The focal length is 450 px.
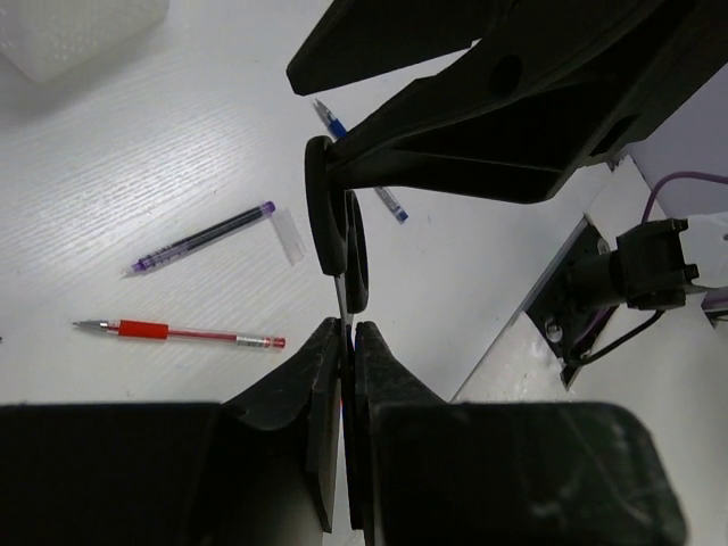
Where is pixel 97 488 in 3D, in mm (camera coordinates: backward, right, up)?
(-31, -19, -15)

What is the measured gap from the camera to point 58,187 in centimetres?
28.5

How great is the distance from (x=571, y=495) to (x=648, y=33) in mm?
89

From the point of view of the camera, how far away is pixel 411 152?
12.9 centimetres

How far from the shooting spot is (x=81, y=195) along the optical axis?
0.291 metres

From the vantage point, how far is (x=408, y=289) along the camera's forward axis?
0.419m

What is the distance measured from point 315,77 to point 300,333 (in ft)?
0.755

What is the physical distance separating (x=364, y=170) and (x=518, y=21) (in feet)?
0.193

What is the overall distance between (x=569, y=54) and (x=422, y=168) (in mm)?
62

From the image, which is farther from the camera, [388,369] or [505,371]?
[505,371]

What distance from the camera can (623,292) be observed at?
47.0 cm

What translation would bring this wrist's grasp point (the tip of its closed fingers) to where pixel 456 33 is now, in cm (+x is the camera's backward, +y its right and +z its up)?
(0.0, 3.6, 10.0)

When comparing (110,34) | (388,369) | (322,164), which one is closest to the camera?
(388,369)

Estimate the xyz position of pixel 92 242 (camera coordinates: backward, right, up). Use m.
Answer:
(-0.288, -0.179, 0.024)

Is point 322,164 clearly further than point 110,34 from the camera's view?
No

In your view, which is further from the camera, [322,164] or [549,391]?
[549,391]

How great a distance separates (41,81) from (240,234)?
160 millimetres

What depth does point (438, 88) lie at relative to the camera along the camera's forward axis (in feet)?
0.339

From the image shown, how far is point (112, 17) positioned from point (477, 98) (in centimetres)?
30.8

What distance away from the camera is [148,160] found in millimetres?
319

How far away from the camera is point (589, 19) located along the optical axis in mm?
78

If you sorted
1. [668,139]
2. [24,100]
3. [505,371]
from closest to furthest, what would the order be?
[24,100] → [505,371] → [668,139]

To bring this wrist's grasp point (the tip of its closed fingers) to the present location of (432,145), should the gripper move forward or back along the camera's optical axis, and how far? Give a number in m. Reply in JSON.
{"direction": "back", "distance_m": 0.023}

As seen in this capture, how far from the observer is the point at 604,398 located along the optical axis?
533mm

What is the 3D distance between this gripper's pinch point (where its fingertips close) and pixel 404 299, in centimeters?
26.6

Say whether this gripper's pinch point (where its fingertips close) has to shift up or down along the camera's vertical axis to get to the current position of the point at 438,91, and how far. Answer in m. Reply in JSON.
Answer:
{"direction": "up", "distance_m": 0.060}

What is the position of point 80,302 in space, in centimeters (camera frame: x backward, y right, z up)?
(-27.8, -18.1, -1.4)
